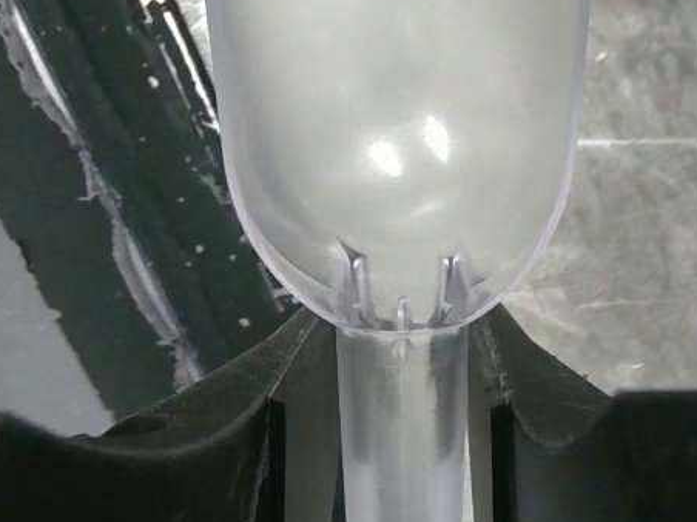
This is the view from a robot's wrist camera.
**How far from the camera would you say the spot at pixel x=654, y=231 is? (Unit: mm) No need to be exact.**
About 288 millimetres.

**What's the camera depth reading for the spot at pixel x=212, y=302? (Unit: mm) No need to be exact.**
About 332 millimetres.

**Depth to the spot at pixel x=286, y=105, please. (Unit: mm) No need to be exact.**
About 132 millimetres.

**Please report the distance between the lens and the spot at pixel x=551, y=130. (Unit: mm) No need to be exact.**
About 132 millimetres.

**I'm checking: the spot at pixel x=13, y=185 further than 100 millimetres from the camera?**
Yes.

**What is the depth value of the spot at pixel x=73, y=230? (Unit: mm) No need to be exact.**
About 327 millimetres.

